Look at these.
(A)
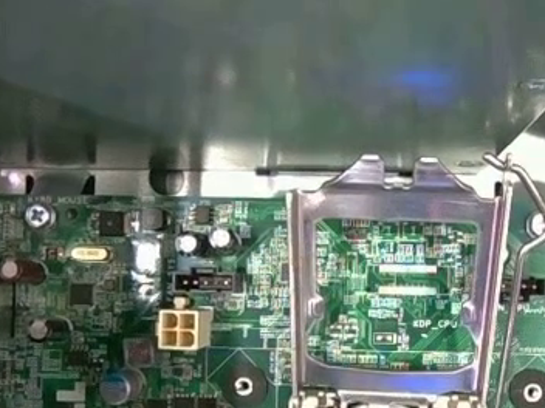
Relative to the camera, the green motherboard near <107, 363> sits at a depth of 17 cm.
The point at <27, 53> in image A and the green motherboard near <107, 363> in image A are 10 cm apart.
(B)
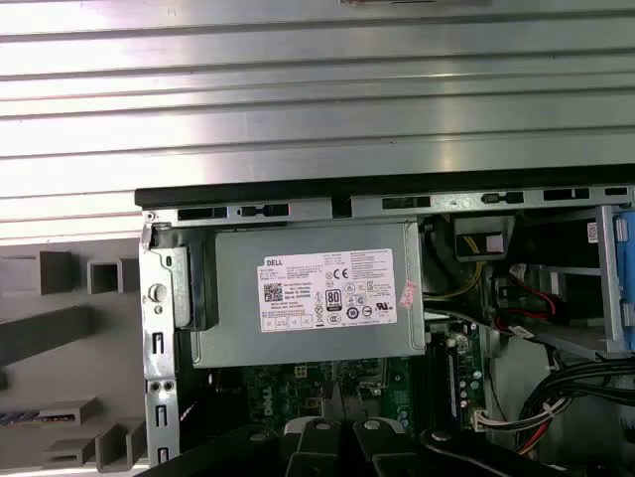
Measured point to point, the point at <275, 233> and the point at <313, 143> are 19 cm apart.
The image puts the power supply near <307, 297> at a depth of 22 cm.
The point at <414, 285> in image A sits 16 cm from the camera.
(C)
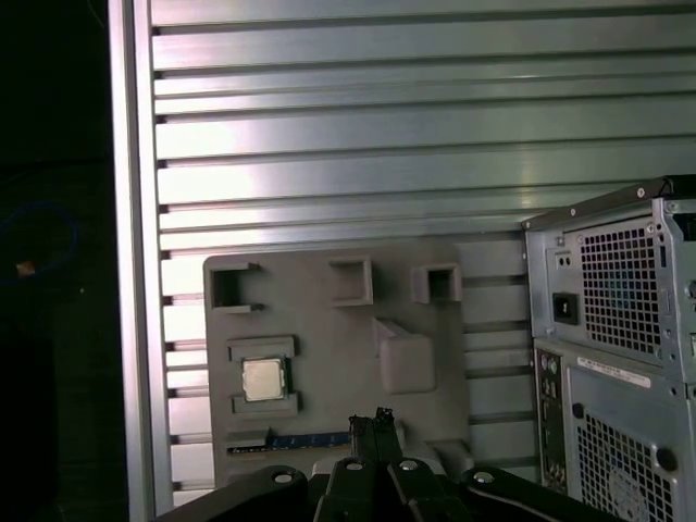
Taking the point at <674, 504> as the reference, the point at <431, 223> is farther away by 16 cm.
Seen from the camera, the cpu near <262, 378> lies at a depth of 35 cm.
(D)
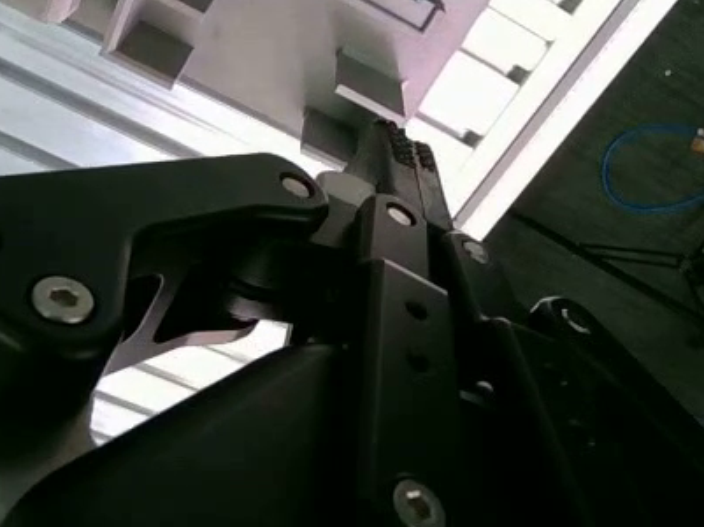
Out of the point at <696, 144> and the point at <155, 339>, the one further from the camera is the point at <696, 144>.
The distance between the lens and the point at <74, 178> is 9 cm.
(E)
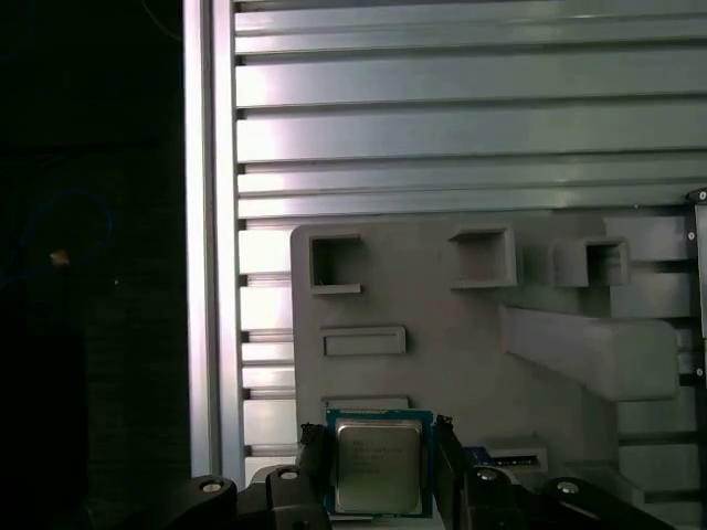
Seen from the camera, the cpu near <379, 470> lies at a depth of 14 cm.
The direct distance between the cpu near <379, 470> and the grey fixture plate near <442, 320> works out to 17 cm.
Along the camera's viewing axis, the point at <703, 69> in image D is 120 cm out.
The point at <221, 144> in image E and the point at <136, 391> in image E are 105 cm apart.
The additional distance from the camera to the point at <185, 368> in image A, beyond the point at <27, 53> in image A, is 7 cm.
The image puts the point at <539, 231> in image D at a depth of 135 cm.
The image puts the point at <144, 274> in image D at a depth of 10 cm.
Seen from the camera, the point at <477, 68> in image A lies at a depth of 9 cm.
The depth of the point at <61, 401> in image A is 17 cm.
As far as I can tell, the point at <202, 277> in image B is 21 cm from the camera.
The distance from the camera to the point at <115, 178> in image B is 38 cm.
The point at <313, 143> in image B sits 39 cm from the camera.
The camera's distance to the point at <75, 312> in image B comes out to 35 cm.
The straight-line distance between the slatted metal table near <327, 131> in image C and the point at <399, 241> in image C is 12 cm.
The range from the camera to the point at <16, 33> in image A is 9 cm.
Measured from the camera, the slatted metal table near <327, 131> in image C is 38 cm away.
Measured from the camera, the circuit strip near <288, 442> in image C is 35 cm away.
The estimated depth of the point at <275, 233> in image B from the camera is 22 cm.
